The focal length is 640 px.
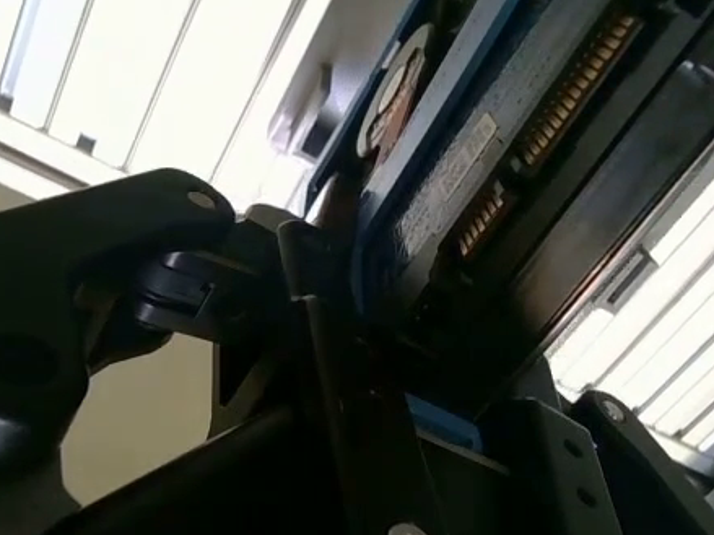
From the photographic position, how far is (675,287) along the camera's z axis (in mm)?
360

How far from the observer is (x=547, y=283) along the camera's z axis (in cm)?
9.3

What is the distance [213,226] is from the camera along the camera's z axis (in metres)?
0.103

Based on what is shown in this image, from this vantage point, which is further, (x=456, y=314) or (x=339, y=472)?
(x=456, y=314)

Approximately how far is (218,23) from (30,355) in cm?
25.3

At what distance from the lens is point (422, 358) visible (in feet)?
0.332

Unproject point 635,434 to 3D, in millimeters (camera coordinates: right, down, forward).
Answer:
(48, 29, 108)

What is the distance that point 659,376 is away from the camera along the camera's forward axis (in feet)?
1.284

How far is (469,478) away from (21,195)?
0.315 metres

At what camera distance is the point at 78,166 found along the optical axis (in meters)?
0.321

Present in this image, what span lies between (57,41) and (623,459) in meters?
0.291

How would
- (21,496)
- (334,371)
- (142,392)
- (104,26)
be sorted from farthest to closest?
(142,392), (104,26), (334,371), (21,496)

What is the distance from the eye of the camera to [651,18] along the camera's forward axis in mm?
80

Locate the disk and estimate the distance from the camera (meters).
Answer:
[500, 156], 0.093 meters

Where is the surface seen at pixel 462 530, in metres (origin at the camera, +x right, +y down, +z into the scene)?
(0.013, 0.032, 0.078)

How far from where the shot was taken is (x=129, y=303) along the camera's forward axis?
9.7 centimetres

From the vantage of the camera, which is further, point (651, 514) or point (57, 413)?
point (651, 514)

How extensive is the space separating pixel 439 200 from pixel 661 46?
4.0 cm
